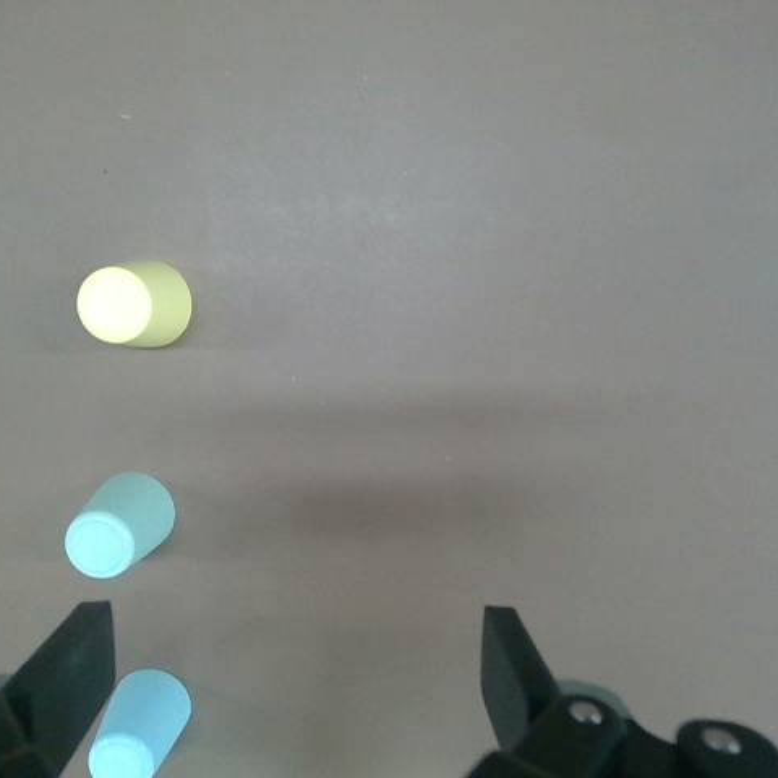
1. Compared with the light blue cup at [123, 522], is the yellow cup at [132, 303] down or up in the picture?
Up
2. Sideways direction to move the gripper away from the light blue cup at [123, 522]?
Right
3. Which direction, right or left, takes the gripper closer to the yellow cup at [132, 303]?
Left
